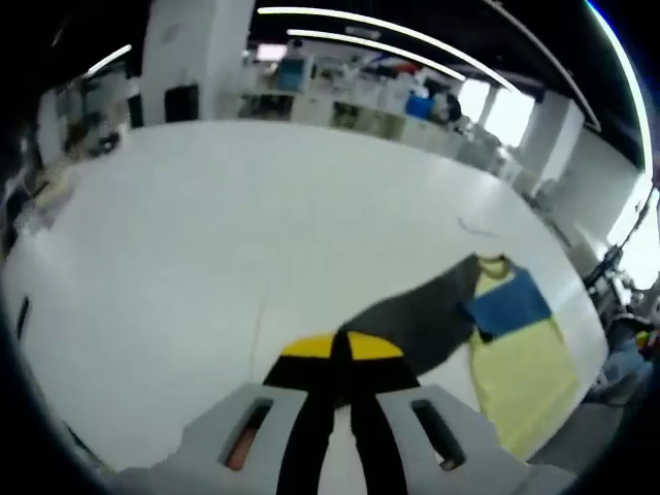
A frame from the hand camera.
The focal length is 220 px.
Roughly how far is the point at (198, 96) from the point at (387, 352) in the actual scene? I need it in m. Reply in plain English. The distance of the point at (198, 96) from the point at (387, 352) is about 2.590 m.
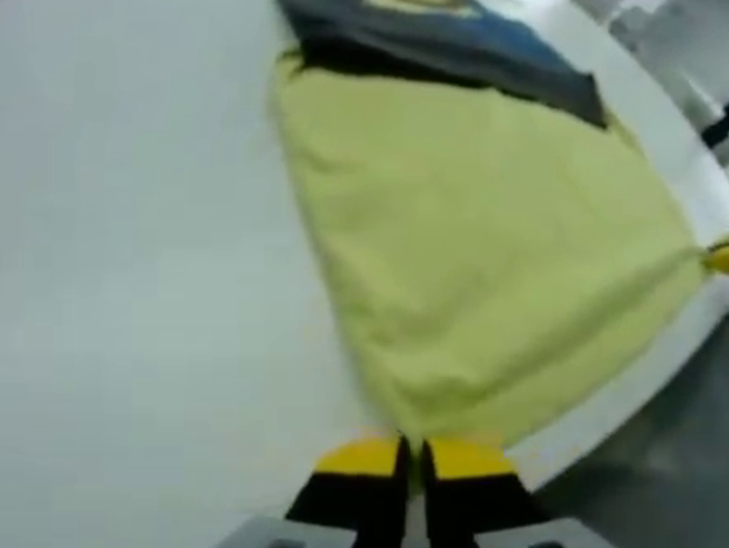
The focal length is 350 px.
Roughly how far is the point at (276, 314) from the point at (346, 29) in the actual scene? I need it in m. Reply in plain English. The distance of the point at (276, 314) from the point at (346, 29) is about 0.203 m.
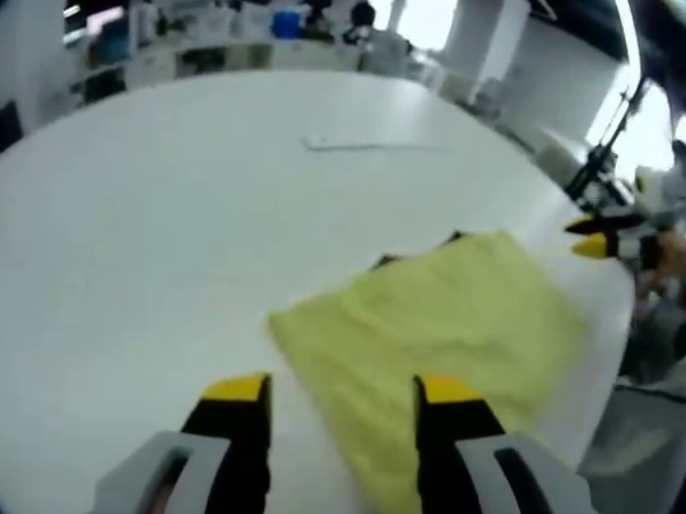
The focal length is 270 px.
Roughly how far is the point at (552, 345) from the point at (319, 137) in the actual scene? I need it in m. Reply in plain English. The distance of the point at (552, 345) from the point at (319, 137) is about 0.472 m.
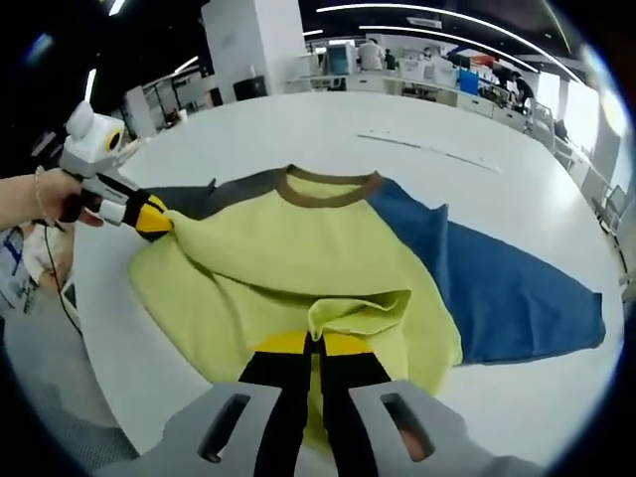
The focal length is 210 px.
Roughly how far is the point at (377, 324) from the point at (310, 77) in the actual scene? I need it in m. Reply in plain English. The distance of the point at (377, 324) from the point at (310, 77) is about 2.606 m.
